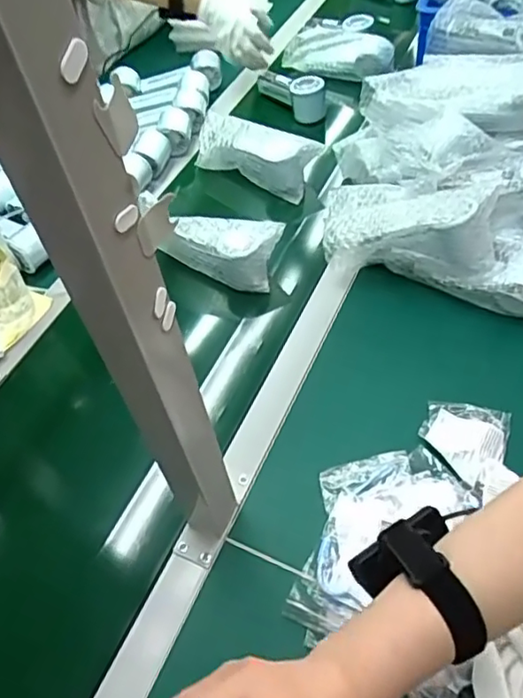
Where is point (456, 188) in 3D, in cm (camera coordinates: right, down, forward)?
(22.9, -18.9, 68.7)

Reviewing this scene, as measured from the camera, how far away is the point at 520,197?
0.678 meters

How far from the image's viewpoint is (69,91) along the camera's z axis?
0.751 ft

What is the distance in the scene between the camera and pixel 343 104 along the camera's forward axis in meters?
1.077

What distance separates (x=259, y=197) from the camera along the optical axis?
94.9 cm

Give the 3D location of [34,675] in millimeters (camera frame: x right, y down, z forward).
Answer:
(-326, 468, 853)

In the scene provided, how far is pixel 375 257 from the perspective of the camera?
0.750 meters

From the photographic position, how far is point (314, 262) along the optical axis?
0.733 m

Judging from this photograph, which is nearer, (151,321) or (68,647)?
(151,321)

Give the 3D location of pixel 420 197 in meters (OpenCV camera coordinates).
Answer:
(0.190, -0.180, 0.696)

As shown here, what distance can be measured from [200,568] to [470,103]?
0.621 metres

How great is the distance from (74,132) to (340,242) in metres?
0.506

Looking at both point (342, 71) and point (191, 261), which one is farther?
point (342, 71)

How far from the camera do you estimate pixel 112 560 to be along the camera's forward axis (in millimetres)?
1037

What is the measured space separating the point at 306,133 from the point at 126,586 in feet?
2.803

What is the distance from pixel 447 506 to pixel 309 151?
525 millimetres

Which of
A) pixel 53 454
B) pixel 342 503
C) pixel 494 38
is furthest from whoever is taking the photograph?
pixel 53 454

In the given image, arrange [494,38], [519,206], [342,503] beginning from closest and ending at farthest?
[342,503], [519,206], [494,38]

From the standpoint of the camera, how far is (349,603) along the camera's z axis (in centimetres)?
50.6

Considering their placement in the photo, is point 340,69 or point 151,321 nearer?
point 151,321

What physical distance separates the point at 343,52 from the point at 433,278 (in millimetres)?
542

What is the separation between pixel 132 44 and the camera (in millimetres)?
1147
